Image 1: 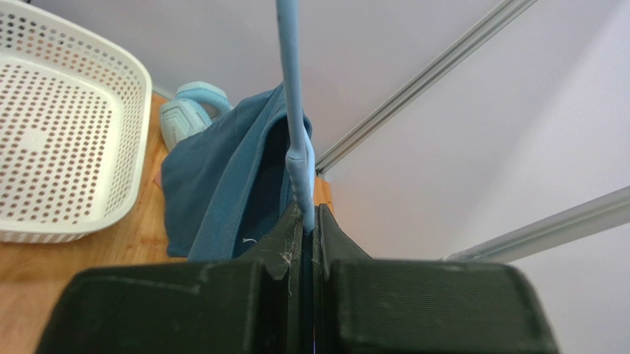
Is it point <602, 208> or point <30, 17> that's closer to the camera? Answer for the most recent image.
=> point <602, 208>
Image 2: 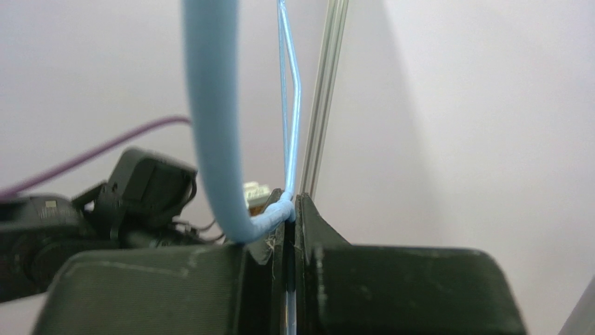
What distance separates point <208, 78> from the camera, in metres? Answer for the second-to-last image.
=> 0.715
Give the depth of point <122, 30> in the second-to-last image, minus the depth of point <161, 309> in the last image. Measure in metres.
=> 0.593
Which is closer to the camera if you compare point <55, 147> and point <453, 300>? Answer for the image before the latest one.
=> point <453, 300>
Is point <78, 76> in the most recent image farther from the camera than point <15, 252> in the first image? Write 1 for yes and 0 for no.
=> 1
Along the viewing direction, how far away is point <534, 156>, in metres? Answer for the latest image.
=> 0.423
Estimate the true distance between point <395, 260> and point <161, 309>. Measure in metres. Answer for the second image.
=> 0.026
